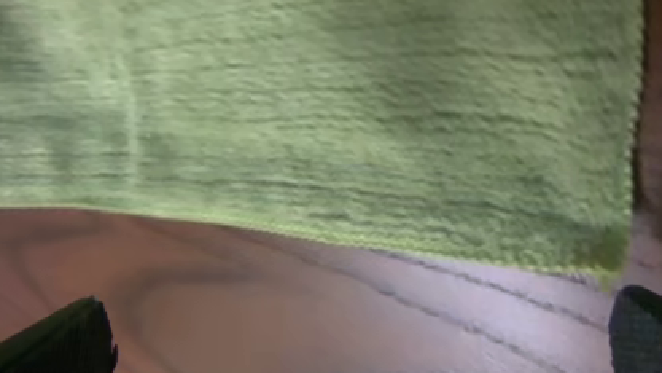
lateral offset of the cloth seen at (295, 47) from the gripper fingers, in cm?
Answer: Left 1.5 cm.
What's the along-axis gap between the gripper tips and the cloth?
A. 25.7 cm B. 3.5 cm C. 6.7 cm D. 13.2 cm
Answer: C. 6.7 cm
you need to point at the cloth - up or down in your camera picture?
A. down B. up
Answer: B. up
